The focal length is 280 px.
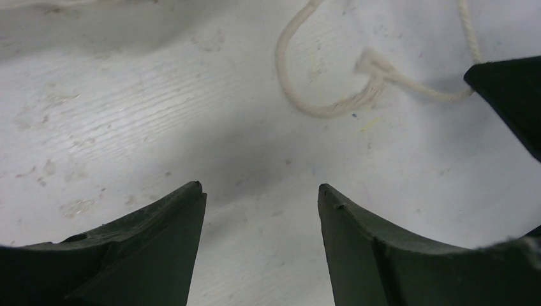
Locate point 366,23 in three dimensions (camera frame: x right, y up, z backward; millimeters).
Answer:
(83, 113, -233)

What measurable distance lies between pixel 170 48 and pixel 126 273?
0.17 metres

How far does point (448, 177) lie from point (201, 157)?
0.795 feet

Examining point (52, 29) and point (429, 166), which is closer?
point (52, 29)

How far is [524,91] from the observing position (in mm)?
166

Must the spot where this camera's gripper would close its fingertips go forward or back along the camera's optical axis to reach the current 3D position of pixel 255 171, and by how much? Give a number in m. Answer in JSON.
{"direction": "forward", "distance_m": 0.074}

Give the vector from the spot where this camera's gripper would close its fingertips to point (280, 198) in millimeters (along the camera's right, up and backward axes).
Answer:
(15, -18, -82)

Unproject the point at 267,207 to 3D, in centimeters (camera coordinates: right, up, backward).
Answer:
(-0.1, -4.2, -23.0)

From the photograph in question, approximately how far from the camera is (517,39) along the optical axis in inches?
10.91

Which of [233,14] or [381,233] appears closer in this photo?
[381,233]

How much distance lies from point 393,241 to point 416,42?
0.781ft

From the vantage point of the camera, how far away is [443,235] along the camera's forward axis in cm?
28.3

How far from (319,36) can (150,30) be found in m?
0.13

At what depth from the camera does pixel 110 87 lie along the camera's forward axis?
0.19 m

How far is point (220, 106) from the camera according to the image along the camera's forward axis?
210mm

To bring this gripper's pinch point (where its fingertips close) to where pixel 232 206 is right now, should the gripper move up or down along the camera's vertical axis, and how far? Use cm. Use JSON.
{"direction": "down", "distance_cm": 2.3}

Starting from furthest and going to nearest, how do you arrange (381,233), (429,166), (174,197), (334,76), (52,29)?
(429,166) → (334,76) → (52,29) → (174,197) → (381,233)

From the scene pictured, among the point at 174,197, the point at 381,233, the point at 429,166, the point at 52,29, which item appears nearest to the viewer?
the point at 381,233

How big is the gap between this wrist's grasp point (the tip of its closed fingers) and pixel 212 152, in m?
0.08

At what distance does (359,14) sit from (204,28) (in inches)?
5.11

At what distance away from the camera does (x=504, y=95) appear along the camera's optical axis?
17.6 centimetres

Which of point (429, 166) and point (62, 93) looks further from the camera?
point (429, 166)

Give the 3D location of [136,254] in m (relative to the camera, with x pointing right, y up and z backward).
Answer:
(-0.036, -0.027, -0.075)

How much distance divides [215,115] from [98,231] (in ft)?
0.46

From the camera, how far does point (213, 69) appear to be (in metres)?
0.21

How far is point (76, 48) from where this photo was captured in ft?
0.60

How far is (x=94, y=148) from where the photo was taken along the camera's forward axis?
19.1 centimetres
